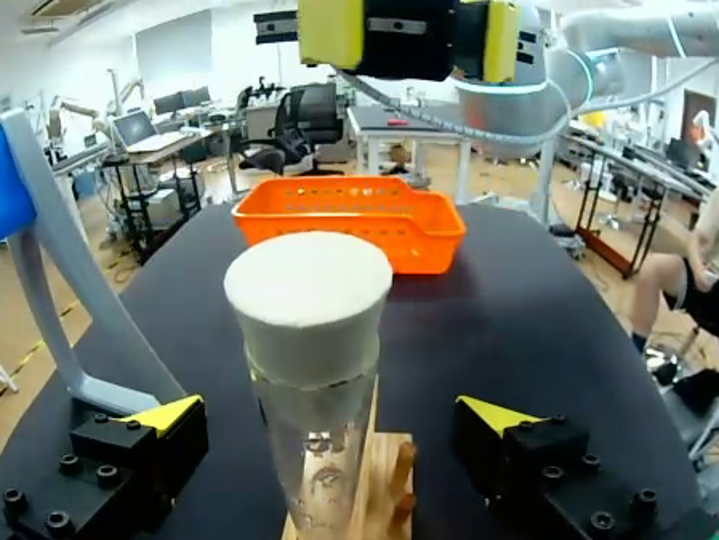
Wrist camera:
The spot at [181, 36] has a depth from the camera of 4.1 m.
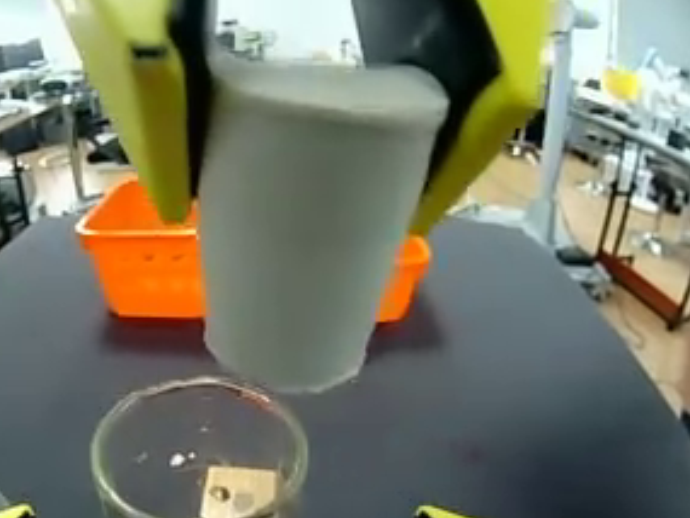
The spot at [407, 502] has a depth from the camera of 0.3 m.
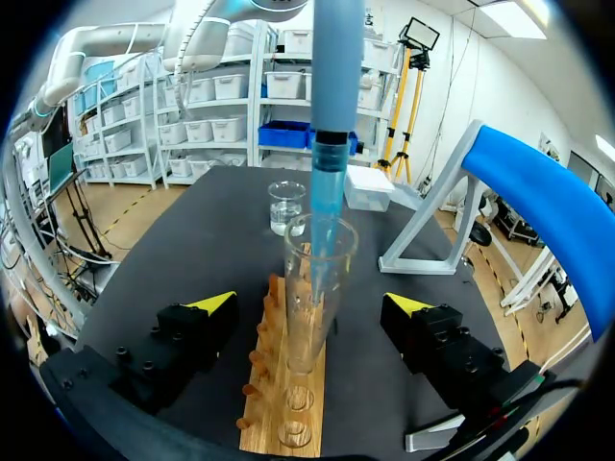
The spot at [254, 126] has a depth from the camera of 1.6 m.
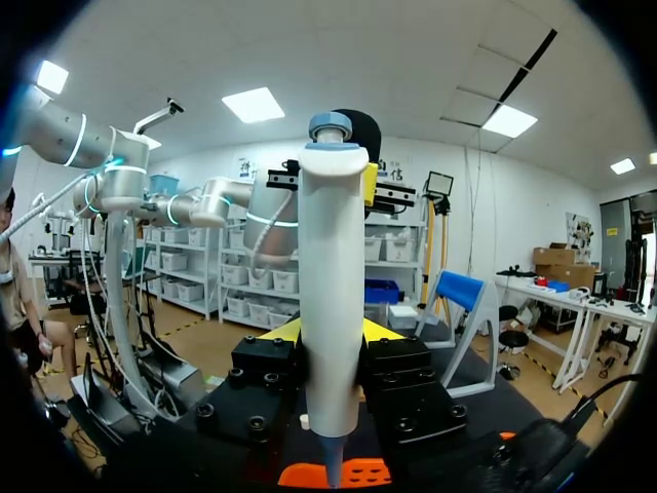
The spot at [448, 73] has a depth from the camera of 1.3 m.
